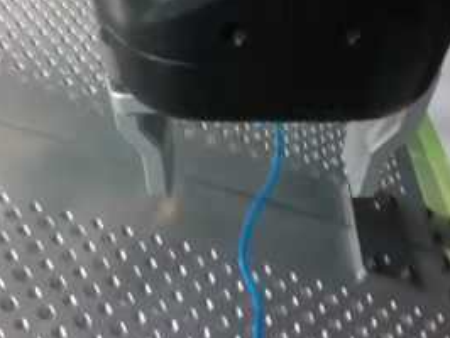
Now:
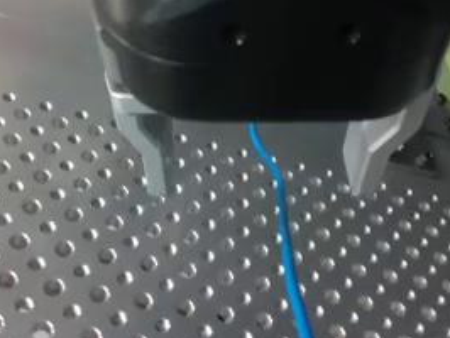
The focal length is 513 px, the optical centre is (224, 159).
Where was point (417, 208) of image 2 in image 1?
[399, 321]
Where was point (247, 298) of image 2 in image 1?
out of view
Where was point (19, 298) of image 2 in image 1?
out of view
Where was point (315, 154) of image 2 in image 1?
[307, 264]
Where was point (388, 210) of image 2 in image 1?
[372, 322]
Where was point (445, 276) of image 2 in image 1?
out of view
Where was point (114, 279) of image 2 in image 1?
out of view
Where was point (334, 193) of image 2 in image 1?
[322, 303]
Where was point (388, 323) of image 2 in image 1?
out of view
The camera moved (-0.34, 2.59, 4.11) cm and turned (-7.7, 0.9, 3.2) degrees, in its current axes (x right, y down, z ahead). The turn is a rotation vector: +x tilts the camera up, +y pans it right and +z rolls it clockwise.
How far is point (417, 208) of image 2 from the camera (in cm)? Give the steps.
Match in image 1: (399, 321)
Lens distortion: small
Without the rotation = (399, 321) rotated by (7.7, -0.9, -3.2) degrees = (391, 238)
Shift in y = 238 - 208 = 30 px
Pixels from centre = 238 - 159 = 79 px
Depth = (focal length * move down - pixels from centre * move ahead) / shift = (513 * 2.59 - 79 * 4.11) / 30 = (1328.67 - 324.69) / 30 = 1003.98 / 30 = 33.5 cm
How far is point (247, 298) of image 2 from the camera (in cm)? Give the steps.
Match in image 1: out of view, so can't triangulate
Depth ~ 25.8 cm
